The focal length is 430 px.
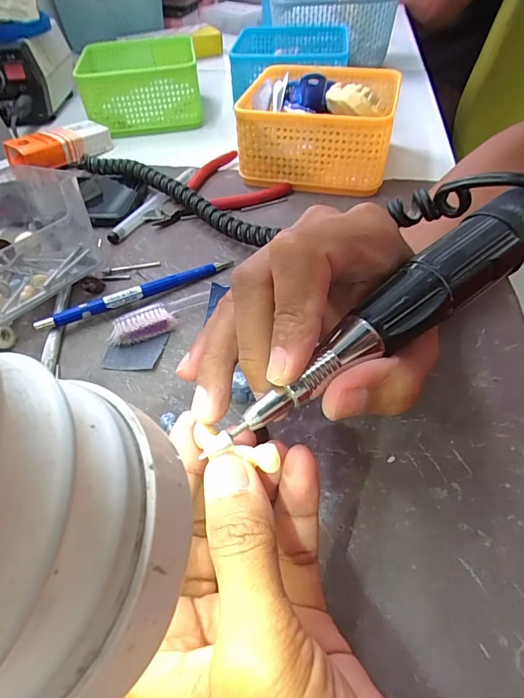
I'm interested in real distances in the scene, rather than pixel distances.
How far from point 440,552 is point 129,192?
1.230 ft

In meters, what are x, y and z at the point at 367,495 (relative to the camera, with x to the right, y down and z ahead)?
(0.048, 0.067, 0.198)

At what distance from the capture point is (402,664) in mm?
157

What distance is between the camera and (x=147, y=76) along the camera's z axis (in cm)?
43.8

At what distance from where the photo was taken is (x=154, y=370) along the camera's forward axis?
0.251m

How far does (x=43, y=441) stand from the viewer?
6.0 cm

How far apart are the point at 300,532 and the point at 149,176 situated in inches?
13.08

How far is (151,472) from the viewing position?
0.075 meters

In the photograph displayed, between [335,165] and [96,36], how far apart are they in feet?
1.998

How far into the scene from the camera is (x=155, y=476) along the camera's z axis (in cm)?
7.5

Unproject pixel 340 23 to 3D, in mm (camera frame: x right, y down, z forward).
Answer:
(96, -399, 531)

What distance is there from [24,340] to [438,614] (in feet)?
0.869

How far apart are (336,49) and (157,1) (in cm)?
31.6

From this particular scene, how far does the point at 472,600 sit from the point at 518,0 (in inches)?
40.54

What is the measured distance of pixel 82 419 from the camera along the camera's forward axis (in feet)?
0.246

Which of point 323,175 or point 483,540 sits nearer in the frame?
point 483,540

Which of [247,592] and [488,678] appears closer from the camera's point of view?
[247,592]

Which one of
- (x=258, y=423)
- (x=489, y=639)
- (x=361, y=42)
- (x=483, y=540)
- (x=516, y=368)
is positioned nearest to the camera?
(x=258, y=423)

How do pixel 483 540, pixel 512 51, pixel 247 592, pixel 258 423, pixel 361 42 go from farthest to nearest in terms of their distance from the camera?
pixel 512 51
pixel 361 42
pixel 483 540
pixel 258 423
pixel 247 592

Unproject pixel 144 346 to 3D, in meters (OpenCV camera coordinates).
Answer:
(-0.072, -0.002, 0.263)

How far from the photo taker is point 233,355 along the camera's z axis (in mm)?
162

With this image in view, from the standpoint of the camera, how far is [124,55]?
1.705 ft
